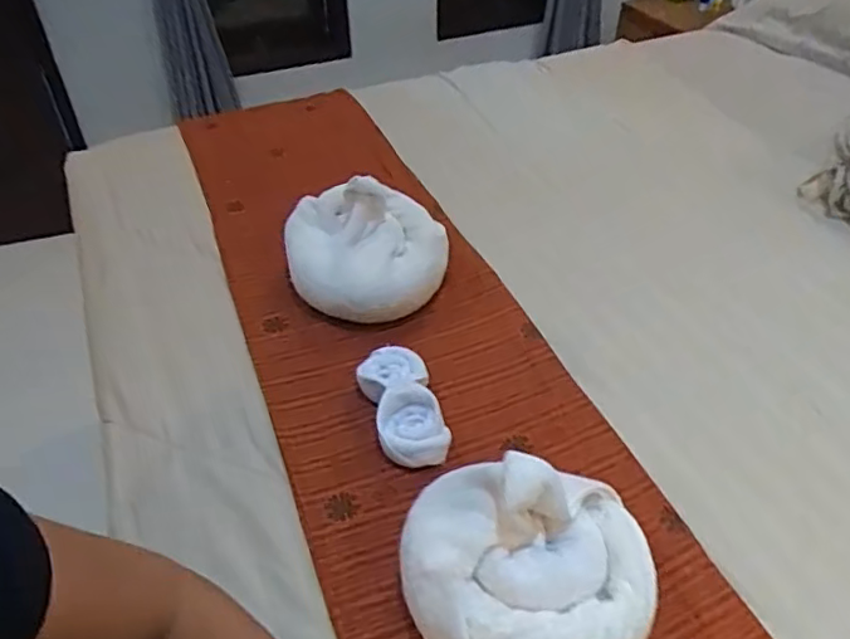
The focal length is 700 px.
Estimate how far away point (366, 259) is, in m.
0.833
